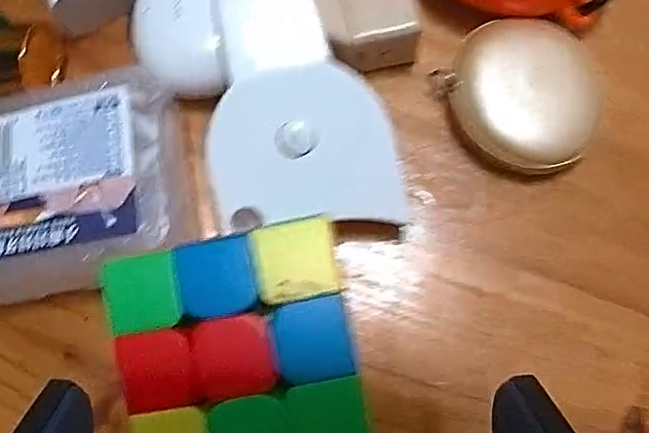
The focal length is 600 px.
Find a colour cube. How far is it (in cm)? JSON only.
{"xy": [234, 351], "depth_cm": 12.3}
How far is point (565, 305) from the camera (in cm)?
17.2
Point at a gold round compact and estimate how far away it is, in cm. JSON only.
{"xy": [520, 87], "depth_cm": 17.1}
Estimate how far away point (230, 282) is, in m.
0.127
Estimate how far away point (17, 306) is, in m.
0.182
